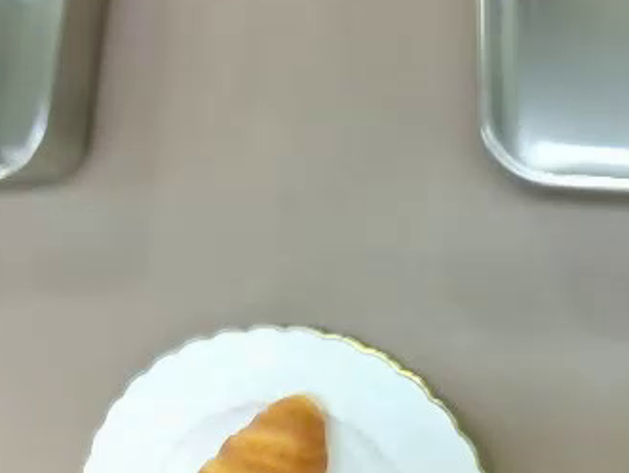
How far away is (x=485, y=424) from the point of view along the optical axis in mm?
305

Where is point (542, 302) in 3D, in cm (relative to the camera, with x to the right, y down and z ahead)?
(10.6, 2.9, 30.5)

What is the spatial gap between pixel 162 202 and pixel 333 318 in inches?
4.39

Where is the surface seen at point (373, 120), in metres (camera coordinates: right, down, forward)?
(0.029, -0.058, 0.336)

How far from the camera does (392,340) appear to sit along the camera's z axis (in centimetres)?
32.1

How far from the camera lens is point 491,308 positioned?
0.311 metres

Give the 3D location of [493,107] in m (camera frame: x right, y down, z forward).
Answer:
(0.078, -0.058, 0.291)

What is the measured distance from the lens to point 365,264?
0.329 m

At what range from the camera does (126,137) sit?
37.1cm

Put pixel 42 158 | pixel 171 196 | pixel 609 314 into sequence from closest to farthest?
pixel 609 314, pixel 42 158, pixel 171 196

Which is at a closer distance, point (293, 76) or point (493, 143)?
point (493, 143)

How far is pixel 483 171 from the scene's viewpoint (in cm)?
31.9

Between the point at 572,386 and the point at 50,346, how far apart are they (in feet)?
0.922

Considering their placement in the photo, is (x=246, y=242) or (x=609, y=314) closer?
(x=609, y=314)

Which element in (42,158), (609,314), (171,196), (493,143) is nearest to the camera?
(493,143)

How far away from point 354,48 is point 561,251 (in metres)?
0.144

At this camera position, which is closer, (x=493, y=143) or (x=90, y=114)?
(x=493, y=143)

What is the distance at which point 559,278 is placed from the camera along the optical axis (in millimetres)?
304

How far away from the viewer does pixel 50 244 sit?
37.6cm

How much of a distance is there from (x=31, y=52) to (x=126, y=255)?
0.493 feet

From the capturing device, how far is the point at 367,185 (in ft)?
1.092

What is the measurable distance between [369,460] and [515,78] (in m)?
0.197

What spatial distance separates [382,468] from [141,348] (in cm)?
14.2
